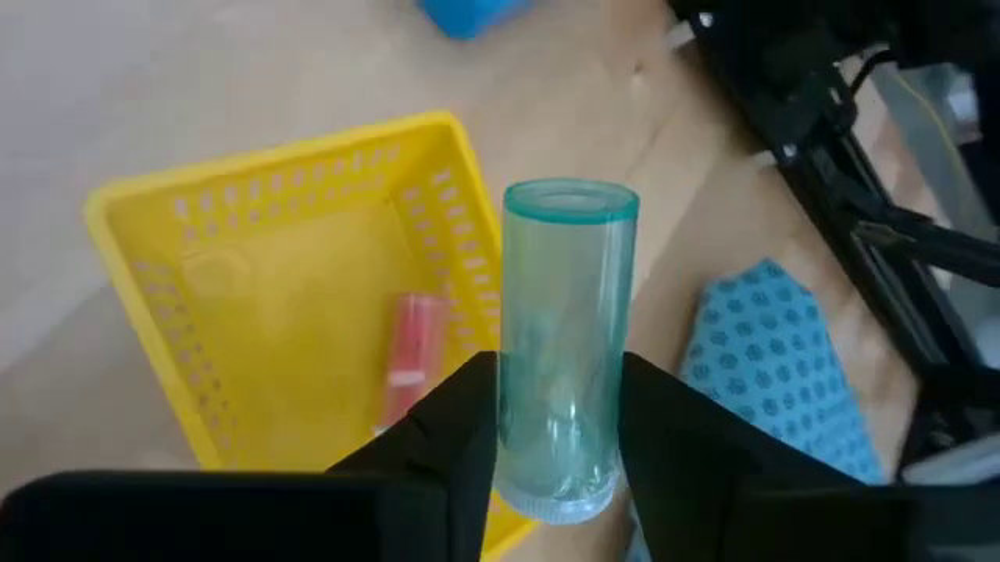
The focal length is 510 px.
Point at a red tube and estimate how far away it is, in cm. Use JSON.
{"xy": [413, 358], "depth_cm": 21.1}
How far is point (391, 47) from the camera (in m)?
0.24
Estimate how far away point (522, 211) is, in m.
0.08
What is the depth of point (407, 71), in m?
0.25
